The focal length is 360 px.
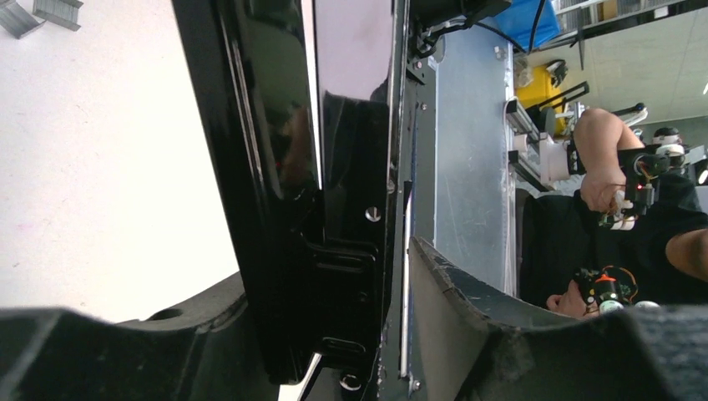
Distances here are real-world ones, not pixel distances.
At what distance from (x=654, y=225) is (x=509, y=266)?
423 mm

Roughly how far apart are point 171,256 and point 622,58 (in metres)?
4.24

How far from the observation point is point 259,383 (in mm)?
86

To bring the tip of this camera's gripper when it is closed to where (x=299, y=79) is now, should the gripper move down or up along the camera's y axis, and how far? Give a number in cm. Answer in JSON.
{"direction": "up", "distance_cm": 3.9}

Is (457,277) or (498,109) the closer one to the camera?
(457,277)

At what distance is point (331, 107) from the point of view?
0.07 metres

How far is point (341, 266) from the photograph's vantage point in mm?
78

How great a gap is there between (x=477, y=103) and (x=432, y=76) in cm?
20.3

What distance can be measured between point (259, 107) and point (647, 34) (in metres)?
4.24

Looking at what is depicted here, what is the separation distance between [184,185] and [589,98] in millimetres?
4243

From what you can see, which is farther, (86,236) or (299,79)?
(86,236)

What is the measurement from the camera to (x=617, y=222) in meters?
0.87

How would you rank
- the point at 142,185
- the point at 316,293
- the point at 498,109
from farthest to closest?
the point at 498,109, the point at 142,185, the point at 316,293

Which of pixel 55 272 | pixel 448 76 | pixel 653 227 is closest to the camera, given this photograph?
pixel 55 272

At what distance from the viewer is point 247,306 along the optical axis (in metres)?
0.08

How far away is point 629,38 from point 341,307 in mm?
4230

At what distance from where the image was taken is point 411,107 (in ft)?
1.50

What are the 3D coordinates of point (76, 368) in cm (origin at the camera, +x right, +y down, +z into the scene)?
(-2.8, 1.6, 3.5)

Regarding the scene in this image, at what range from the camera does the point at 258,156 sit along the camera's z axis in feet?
0.21

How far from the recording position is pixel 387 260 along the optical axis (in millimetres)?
81

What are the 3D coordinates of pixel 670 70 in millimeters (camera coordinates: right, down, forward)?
(2805, -1190, 3188)

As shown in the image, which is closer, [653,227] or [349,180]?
[349,180]

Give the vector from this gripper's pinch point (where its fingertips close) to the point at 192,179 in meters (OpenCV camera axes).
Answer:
(-0.102, -0.033, 0.077)

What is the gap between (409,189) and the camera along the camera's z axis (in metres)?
0.44

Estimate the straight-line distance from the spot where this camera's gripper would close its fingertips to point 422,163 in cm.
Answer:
34.3

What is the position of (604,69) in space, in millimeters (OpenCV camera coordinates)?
(2358, -1279, 3402)

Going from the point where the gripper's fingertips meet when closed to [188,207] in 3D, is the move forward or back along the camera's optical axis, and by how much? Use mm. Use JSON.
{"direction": "forward", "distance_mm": 74}
